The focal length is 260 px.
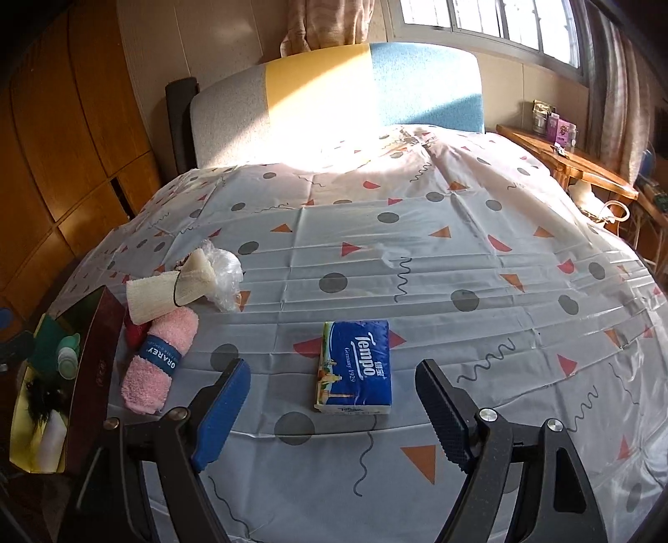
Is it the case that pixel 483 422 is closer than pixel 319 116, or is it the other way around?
pixel 483 422

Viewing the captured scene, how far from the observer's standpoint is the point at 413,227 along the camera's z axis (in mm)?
329

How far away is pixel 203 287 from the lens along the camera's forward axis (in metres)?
0.224

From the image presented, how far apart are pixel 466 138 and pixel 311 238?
46.4 cm

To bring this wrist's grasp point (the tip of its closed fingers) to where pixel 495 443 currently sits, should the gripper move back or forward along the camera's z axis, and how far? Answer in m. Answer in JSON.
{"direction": "back", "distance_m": 0.076}

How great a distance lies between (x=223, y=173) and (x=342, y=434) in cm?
71.8

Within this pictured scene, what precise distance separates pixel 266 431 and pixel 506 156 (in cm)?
64.8

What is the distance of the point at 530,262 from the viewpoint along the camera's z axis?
0.835 feet

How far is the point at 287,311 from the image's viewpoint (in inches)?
10.19

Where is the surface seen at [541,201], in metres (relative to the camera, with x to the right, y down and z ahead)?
(0.342, -0.147, 0.295)

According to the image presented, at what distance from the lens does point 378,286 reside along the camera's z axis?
0.267m

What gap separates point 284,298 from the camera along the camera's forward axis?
272mm

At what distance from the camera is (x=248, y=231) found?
38.2 cm

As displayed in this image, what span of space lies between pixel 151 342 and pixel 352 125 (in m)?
0.846

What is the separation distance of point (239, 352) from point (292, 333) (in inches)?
2.15

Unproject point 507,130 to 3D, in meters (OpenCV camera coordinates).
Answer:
(0.733, -0.678, 0.727)

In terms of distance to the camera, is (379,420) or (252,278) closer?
(379,420)

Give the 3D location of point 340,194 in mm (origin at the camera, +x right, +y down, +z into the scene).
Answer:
(15, -176, 443)

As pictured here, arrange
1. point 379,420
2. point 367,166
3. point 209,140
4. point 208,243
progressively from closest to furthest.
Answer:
point 379,420, point 208,243, point 367,166, point 209,140

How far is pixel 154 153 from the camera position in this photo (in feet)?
3.609

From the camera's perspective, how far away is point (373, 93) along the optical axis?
0.656m

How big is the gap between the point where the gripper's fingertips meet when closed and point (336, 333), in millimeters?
75

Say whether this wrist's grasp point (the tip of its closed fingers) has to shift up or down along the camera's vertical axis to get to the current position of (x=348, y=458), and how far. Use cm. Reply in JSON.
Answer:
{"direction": "down", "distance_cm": 8.3}

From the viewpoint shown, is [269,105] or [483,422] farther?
[269,105]

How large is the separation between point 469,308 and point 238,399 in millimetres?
223

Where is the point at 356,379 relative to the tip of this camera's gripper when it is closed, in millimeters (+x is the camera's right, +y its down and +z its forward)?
(16, 26, 45)

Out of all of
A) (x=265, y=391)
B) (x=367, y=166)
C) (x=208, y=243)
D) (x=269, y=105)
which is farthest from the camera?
(x=269, y=105)
